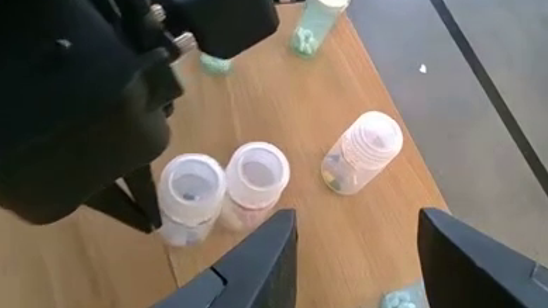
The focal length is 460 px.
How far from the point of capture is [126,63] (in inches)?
5.47

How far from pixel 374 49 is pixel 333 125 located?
60.94 inches

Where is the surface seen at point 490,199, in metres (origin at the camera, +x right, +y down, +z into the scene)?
(0.803, 0.167, 1.610)

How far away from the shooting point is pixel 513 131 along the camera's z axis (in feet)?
5.858

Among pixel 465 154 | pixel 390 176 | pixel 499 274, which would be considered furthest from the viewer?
pixel 465 154

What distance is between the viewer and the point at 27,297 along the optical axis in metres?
0.373

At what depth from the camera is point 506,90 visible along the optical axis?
188.2cm

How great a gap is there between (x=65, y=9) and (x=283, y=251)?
0.111m

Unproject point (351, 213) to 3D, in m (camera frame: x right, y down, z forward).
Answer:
(0.054, 0.041, 0.311)

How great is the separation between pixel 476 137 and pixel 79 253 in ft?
5.411

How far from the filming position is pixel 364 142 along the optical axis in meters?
0.265

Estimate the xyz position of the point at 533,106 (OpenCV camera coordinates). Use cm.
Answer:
(113.7, -21.0, 188.3)

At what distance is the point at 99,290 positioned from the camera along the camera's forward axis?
1.271 feet

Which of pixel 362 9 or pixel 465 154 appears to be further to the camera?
pixel 362 9

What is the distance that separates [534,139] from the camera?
179.8 centimetres

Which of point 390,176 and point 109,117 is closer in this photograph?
point 109,117

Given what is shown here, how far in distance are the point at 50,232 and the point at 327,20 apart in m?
0.284

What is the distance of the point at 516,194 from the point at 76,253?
1661 mm

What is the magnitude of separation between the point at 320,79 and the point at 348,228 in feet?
0.391

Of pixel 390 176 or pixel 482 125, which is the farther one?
pixel 482 125

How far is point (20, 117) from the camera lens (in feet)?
0.441

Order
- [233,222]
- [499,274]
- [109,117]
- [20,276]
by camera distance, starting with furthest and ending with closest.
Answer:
1. [20,276]
2. [233,222]
3. [109,117]
4. [499,274]

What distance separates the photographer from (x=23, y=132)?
0.437 ft
